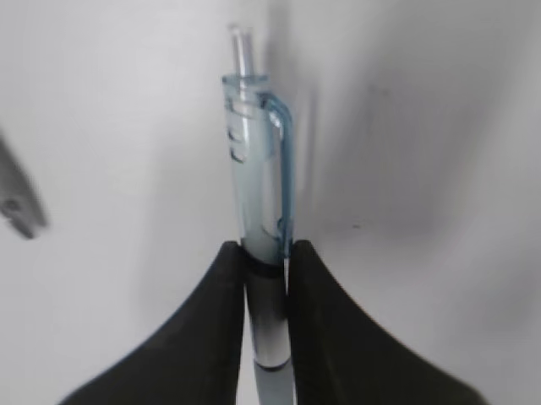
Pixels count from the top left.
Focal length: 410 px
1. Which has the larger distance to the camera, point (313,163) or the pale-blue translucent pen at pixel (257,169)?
point (313,163)
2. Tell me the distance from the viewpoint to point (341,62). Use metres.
0.11 m
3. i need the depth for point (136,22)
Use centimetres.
11 cm
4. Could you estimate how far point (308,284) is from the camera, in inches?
4 in
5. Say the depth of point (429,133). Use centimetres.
12 cm
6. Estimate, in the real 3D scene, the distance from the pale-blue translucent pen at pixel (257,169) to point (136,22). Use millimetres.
52 mm
